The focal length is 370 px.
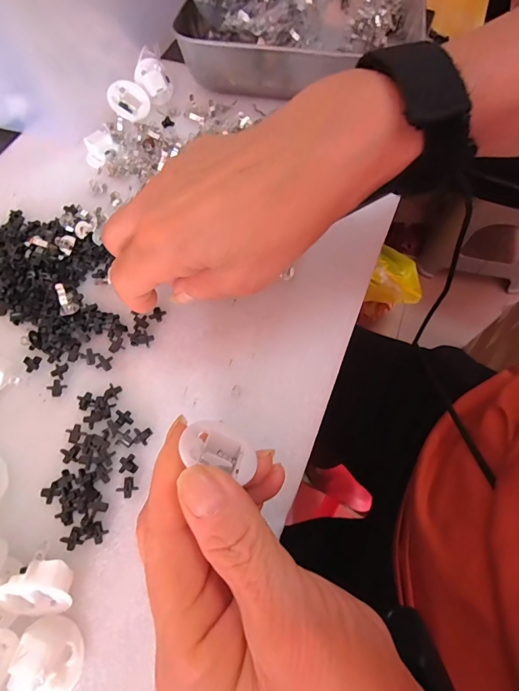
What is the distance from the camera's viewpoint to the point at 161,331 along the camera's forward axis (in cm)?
23.6

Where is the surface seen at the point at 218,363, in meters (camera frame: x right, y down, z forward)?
(-0.025, 0.011, 0.228)

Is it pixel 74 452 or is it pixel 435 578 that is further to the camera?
pixel 435 578

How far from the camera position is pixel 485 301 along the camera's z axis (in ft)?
3.743

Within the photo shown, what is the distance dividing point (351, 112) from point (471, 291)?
3.858 feet

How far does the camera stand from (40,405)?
0.219m

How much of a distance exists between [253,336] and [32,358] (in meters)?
0.136

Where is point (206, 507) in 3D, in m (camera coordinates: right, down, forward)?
(-0.018, 0.055, 0.127)

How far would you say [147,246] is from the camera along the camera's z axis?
159mm

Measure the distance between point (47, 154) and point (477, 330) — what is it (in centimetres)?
122.7

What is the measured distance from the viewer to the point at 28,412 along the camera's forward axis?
0.715ft

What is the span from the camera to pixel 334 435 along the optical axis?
46.7 centimetres

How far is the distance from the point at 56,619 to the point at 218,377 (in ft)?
0.458

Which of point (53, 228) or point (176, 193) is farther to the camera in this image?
point (53, 228)

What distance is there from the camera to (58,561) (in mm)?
179

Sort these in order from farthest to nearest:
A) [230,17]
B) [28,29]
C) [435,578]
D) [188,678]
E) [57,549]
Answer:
[28,29] → [230,17] → [435,578] → [57,549] → [188,678]

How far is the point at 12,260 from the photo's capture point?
0.249 m

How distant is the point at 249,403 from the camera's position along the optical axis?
217mm

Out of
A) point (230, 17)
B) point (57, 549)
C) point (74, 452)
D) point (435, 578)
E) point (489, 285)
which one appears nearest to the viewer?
point (57, 549)

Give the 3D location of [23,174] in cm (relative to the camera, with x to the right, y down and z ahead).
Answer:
(-18.6, -13.5, 29.3)

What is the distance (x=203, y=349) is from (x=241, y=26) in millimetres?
260

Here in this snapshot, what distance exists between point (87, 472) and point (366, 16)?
0.480m

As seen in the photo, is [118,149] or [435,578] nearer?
[435,578]
